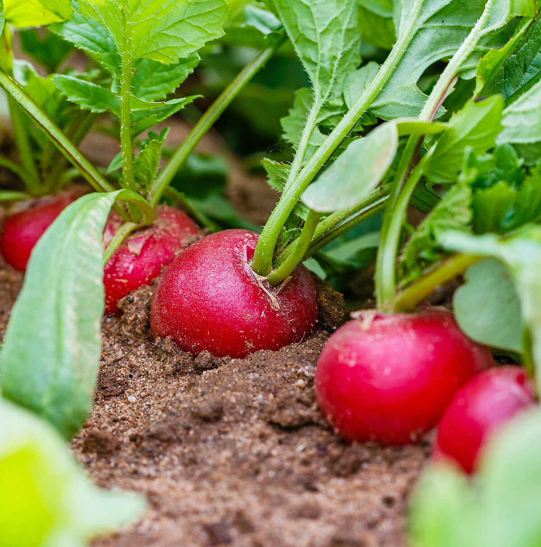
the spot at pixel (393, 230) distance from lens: 15.7 cm
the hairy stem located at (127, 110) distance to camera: 18.8 cm
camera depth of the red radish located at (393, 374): 14.5 cm
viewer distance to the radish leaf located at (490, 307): 14.6 cm
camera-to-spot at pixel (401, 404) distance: 14.4 cm
